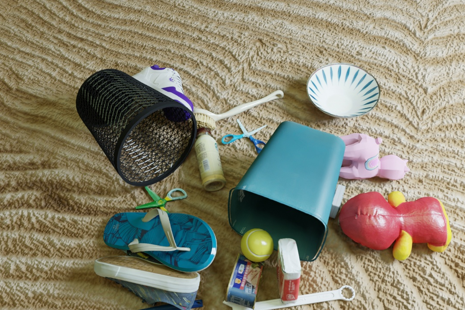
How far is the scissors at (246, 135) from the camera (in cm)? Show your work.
Opposite edges: (221, 138), (262, 149)
Real size across the line of sight: about 10.6 cm
Size in the image = sqrt((262 - 221)^2 + (149 - 138)^2) = 42 px
Focal length: about 400 px
Distance from the camera = focal length * real size / size in the image = 400 * 10.6 / 42 = 101.0 cm
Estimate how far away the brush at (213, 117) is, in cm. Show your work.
Opposite edges: (194, 115), (283, 96)
Real size across the line of sight: about 24.0 cm
Size in the image = sqrt((283 - 194)^2 + (115 - 96)^2) = 91 px
Distance from the camera = focal length * real size / size in the image = 400 * 24.0 / 91 = 105.5 cm
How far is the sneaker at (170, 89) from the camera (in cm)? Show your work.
Opposite edges: (145, 68), (187, 119)
Real size across the line of sight: about 18.0 cm
Size in the image = sqrt((187 - 145)^2 + (119 - 68)^2) = 66 px
Distance from the camera = focal length * real size / size in the image = 400 * 18.0 / 66 = 109.1 cm
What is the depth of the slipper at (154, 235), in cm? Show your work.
Opposite edges: (109, 218), (215, 255)
Real size across the line of sight: about 23.4 cm
Size in the image = sqrt((215 - 109)^2 + (255 - 218)^2) = 112 px
Distance from the camera = focal length * real size / size in the image = 400 * 23.4 / 112 = 83.6 cm
